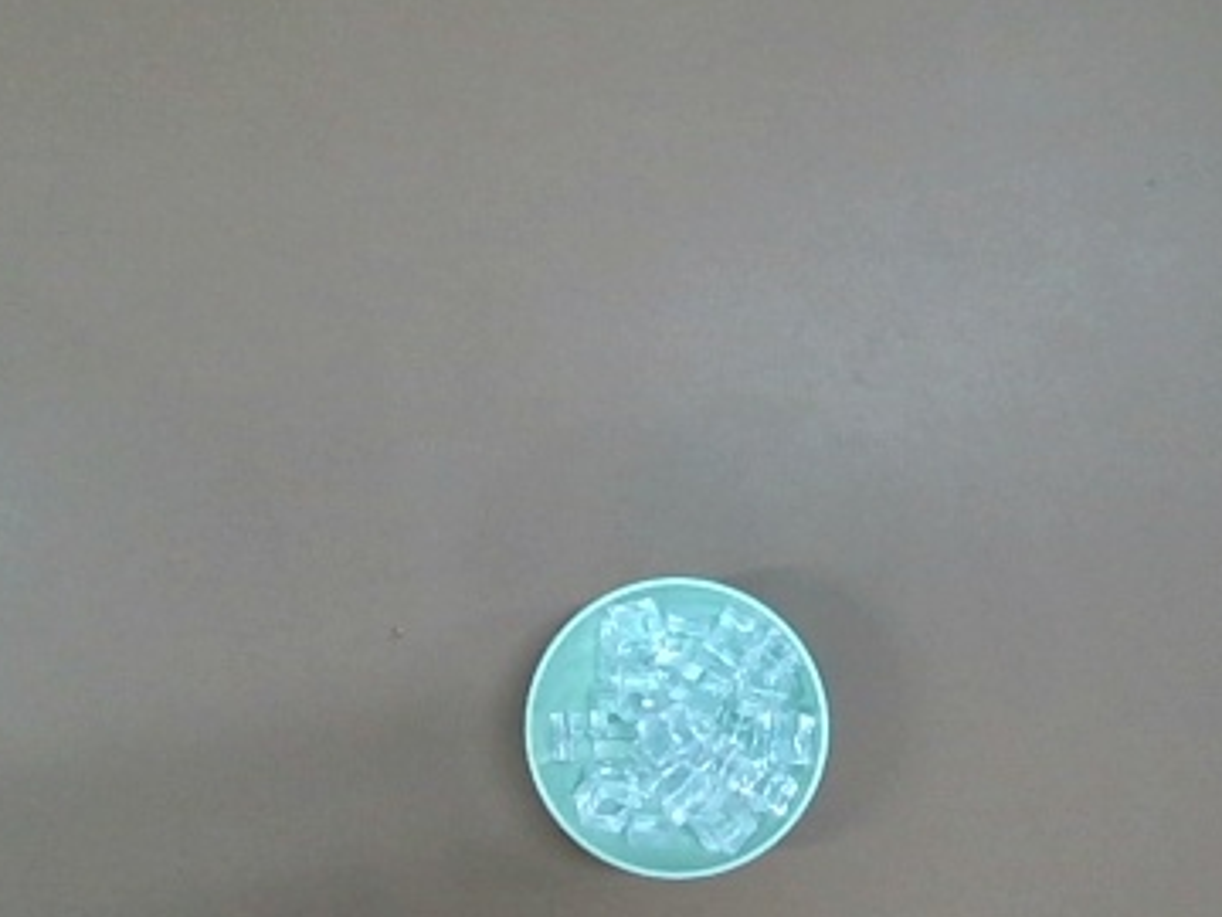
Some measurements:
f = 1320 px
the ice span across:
12.1 cm.
